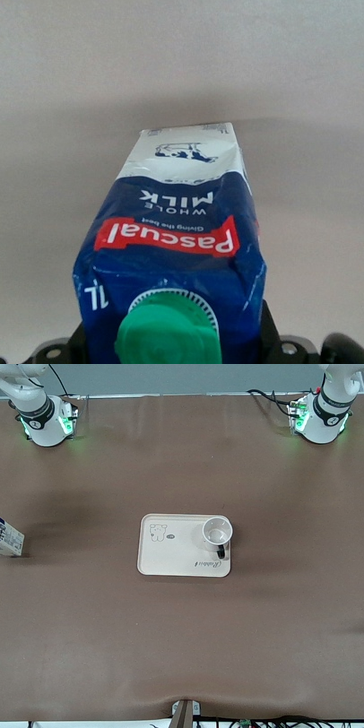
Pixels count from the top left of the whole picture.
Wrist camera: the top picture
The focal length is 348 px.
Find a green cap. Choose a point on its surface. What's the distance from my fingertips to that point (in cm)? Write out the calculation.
Where the fingertips would meet: at (179, 313), depth: about 16.4 cm
Green cap: at (168, 346), depth: about 10.9 cm
Forward = object depth - fingertip depth = 10.9 - 16.4 = -5.5 cm
Right of the fingertips: about 0.0 cm
Down from the fingertips: about -0.9 cm
Distance = sqrt(forward^2 + right^2 + down^2) = sqrt((-5.5)^2 + 0.0^2 + (-0.9)^2) = 5.6 cm
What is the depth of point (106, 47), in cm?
30.9
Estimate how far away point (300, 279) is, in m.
0.379
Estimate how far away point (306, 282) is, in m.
0.380
